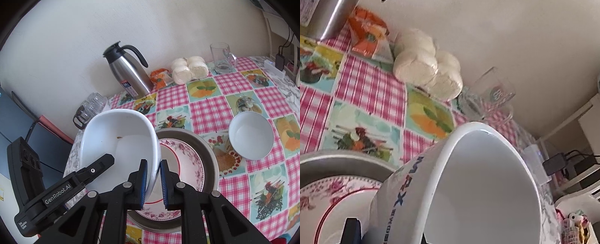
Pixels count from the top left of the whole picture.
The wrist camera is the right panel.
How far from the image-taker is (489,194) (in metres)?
0.16

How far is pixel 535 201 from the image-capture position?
153 mm

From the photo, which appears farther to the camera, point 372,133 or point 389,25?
point 389,25

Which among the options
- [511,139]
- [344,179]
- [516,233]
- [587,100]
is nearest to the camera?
[516,233]

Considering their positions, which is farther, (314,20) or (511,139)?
(511,139)

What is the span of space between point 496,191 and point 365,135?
0.24 m

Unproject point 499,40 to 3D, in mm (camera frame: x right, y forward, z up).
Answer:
(138, 647, 215)

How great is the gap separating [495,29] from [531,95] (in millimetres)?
261

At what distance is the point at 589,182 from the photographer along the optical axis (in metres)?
0.69

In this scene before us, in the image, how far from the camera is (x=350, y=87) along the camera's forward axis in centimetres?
37.9

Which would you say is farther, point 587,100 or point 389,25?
point 587,100

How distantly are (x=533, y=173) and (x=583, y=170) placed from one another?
1.566 ft

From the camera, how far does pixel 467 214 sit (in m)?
0.16

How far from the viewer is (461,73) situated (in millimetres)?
705

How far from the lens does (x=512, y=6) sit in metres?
0.58

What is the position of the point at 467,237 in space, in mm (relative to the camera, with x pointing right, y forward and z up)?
(14, 159, -75)

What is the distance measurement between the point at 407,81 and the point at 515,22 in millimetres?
340

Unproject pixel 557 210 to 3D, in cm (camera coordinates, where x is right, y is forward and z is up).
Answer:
(33.9, 69.2, -24.4)

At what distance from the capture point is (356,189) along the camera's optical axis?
228mm

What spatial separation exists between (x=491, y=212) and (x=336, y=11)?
39.8 centimetres

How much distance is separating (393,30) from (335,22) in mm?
196

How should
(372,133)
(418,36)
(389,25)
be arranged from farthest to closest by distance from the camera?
(389,25) > (418,36) > (372,133)

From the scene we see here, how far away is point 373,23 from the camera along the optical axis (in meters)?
0.48
